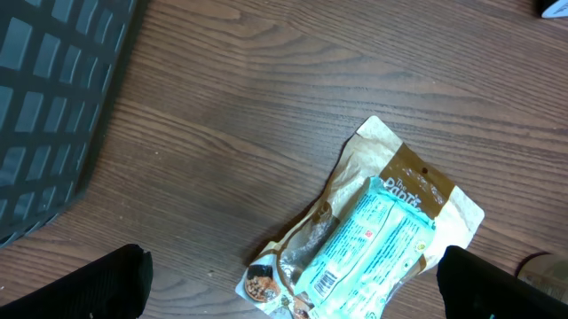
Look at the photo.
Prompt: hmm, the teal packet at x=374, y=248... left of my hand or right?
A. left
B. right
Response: B.

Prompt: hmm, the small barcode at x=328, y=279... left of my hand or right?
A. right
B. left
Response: A.

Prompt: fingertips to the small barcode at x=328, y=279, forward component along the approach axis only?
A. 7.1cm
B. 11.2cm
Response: B.

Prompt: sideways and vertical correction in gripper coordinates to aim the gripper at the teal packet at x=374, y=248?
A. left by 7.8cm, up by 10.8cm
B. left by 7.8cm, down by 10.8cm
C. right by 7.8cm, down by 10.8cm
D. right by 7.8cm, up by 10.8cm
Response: C.

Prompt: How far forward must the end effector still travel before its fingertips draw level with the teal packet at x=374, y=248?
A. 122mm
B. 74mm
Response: A.

